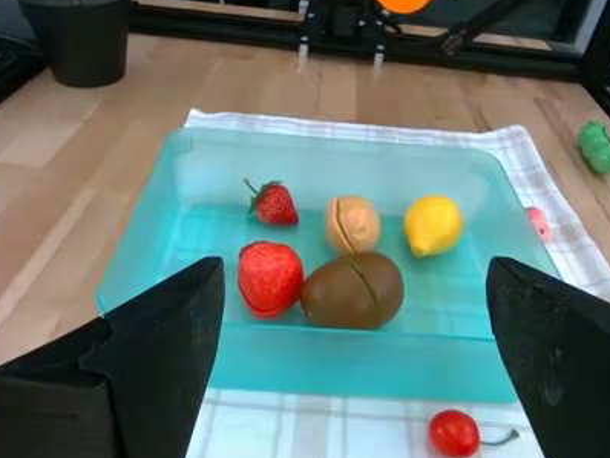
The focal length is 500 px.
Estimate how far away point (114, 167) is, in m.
0.453
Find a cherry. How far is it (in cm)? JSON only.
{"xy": [457, 434], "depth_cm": 25.8}
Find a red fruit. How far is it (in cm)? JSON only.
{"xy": [268, 276], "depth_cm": 30.4}
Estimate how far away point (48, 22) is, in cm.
52.0
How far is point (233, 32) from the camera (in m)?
0.720
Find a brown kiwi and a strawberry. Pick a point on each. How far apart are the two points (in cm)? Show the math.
Brown kiwi: pixel (350, 291), depth ≈ 29.3 cm
Strawberry: pixel (268, 202), depth ≈ 38.8 cm
Gap in the image plane ≈ 7.5 cm
Depth gap = 38.8 - 29.3 = 9.5 cm
Straight-line distance = √(gap in the image plane² + depth gap²) = √(7.5² + 9.5²) = 12.1 cm
